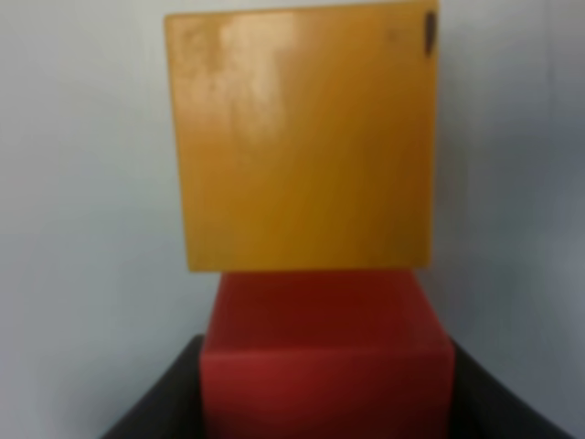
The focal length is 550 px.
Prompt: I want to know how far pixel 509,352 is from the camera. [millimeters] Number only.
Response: 145

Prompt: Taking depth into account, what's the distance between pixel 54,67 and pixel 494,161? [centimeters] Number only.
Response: 10.9

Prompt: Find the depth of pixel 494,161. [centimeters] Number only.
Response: 13.5

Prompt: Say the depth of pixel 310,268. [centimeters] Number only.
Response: 10.2

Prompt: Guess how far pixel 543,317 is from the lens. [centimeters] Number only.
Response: 14.3

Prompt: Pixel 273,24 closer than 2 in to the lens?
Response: nope

